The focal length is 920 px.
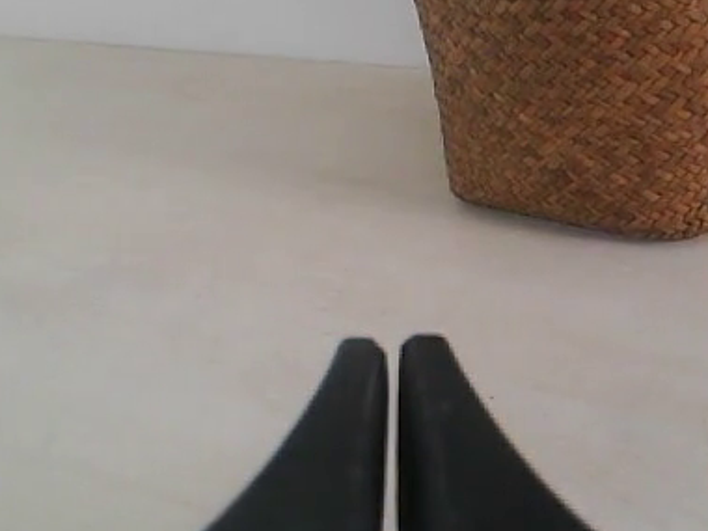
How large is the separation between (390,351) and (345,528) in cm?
3.7

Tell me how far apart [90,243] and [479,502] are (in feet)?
1.89

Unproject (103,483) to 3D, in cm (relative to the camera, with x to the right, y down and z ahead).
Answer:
(-11.0, 9.5, 42.9)

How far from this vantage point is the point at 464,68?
0.49 m

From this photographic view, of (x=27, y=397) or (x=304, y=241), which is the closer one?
(x=27, y=397)

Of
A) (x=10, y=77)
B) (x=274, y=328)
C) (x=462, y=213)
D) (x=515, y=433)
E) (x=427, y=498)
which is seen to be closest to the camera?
(x=427, y=498)

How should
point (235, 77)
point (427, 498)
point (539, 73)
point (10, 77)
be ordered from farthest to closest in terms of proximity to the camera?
point (10, 77) → point (235, 77) → point (539, 73) → point (427, 498)

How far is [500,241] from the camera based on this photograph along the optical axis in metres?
0.54

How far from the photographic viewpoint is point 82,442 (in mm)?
456

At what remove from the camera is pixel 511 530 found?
0.08 metres

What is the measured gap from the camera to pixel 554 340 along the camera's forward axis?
1.487 feet

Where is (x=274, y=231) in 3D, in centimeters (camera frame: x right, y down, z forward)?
(-5.1, -2.2, 59.4)

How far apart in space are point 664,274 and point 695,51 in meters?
0.12

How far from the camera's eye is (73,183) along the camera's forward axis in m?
0.71

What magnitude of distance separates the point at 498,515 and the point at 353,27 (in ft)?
2.48

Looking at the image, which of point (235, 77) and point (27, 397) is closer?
point (27, 397)

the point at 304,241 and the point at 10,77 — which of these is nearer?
the point at 304,241

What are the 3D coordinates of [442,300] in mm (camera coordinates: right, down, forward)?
(48, 19, 499)

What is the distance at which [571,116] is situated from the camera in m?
0.47

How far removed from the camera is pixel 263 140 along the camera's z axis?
72.4cm

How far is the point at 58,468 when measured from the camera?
1.455 feet

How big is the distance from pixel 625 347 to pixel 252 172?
0.33 metres

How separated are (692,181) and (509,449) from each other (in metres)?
0.42
